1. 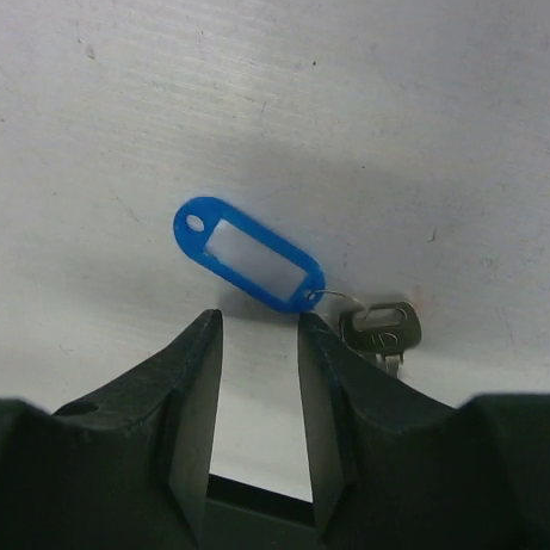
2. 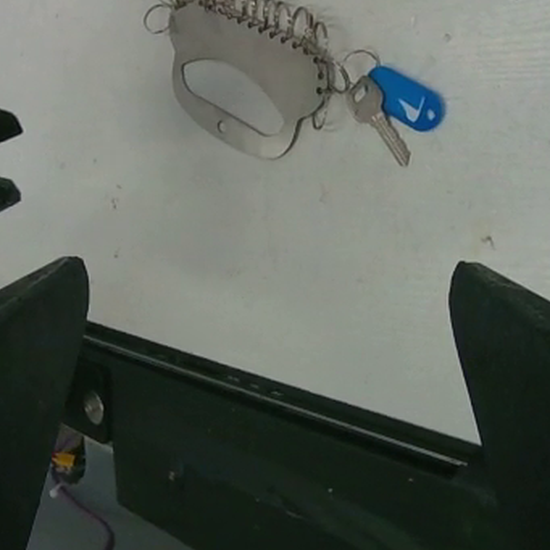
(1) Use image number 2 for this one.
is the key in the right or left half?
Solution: Right
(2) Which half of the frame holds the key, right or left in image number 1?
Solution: Right
